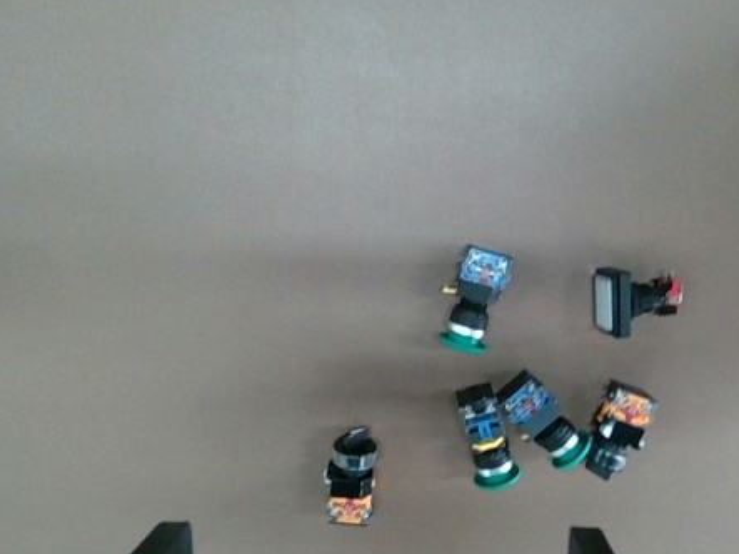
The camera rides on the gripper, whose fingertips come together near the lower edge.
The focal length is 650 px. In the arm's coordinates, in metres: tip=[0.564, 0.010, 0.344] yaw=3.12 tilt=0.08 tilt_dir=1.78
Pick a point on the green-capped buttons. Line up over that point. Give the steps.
Green-capped buttons: pixel (517, 406)
Going straight down, the gripper lands at: (402, 296)
Gap right in the image ≈ 0.088 m
Gap up in the image ≈ -0.083 m
Image right, in the arm's axes = (cos(yaw), sin(yaw)) = (cos(3.12), sin(3.12)) = (-1.000, 0.022)
Image up, in the arm's axes = (-sin(yaw), cos(yaw)) = (-0.022, -1.000)
Move = gap right × image right + gap up × image up = 0.088 × (-1.000, 0.022) + (-0.083) × (-0.022, -1.000) = (-0.086, 0.085) m
Goal = tip + move = (0.564, 0.010) + (-0.086, 0.085) = (0.478, 0.095) m
Distance to move = √((-0.086)² + 0.085²) = 0.121 m
Lined up before the move (within 0.02 m)? 0.121 ≥ 0.02, so no
